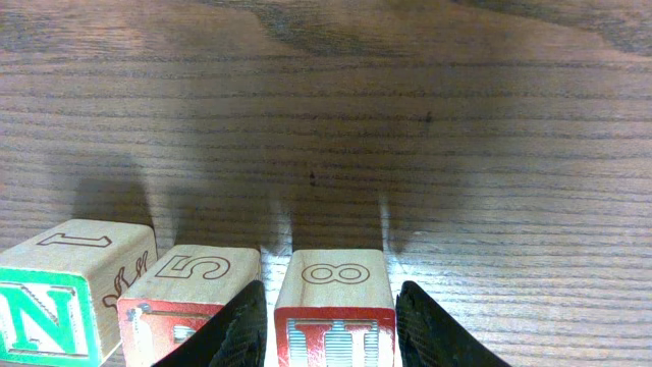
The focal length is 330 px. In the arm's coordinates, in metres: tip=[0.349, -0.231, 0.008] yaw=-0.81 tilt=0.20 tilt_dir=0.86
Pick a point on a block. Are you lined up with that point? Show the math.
Block: at (333, 312)
Going straight down, the gripper lands at: (325, 300)
Error right in the picture ≈ 0.002 m
Error up in the picture ≈ 0.008 m (as if seen from straight overhead; perspective puts the point's pixel below the landing spot)
Picture right, in the arm's axes = (cos(yaw), sin(yaw)) = (cos(-0.81), sin(-0.81)) = (0.689, -0.724)
Picture up, in the arm's axes = (-sin(yaw), cos(yaw)) = (0.724, 0.689)
Move = error right × picture right + error up × picture up = 0.002 × (0.689, -0.724) + 0.008 × (0.724, 0.689) = (0.007, 0.004) m
Target = tip + move = (0.349, -0.231) + (0.007, 0.004) = (0.356, -0.227) m
Distance to move = √(0.007² + 0.004²) = 0.008 m
Lined up (within 0.02 m)? 0.008 < 0.02, so yes
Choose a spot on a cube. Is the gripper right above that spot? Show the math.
Cube: at (198, 276)
Going straight down, the gripper lands at: (325, 300)
Error right in the picture ≈ -0.037 m
Error up in the picture ≈ 0.008 m
Picture right, in the arm's axes = (cos(yaw), sin(yaw)) = (cos(-0.81), sin(-0.81)) = (0.689, -0.724)
Picture up, in the arm's axes = (-sin(yaw), cos(yaw)) = (0.724, 0.689)
Move = error right × picture right + error up × picture up = -0.037 × (0.689, -0.724) + 0.008 × (0.724, 0.689) = (-0.020, 0.032) m
Target = tip + move = (0.349, -0.231) + (-0.020, 0.032) = (0.329, -0.199) m
Distance to move = √((-0.020)² + 0.032²) = 0.038 m
Lined up (within 0.02 m)? 0.038 ≥ 0.02, so no
